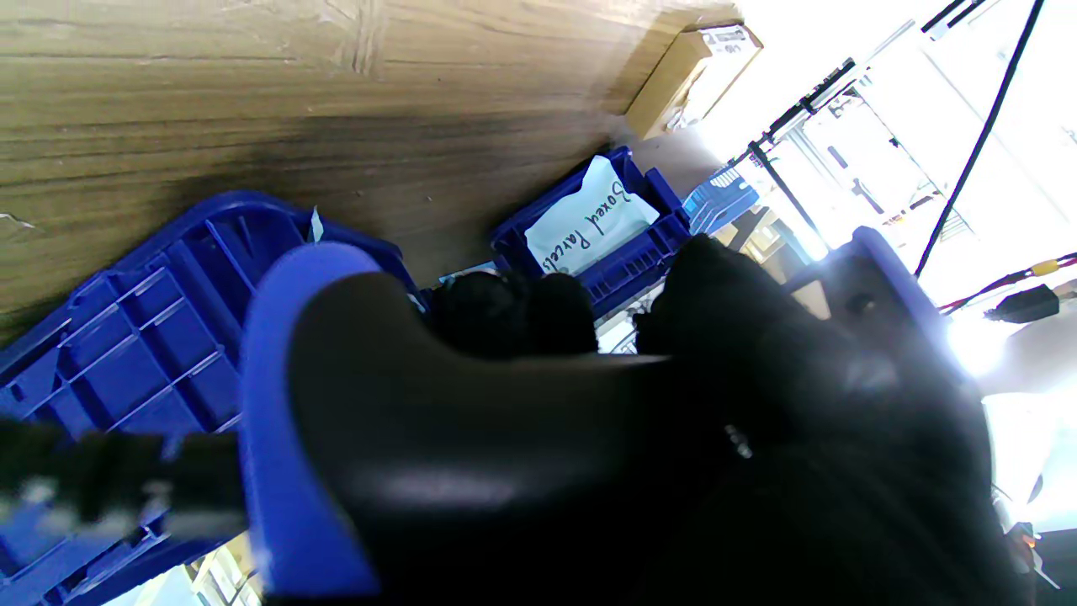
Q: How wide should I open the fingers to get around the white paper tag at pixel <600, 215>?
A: Measured across, the white paper tag at pixel <600, 215> comes to 0.081 meters.
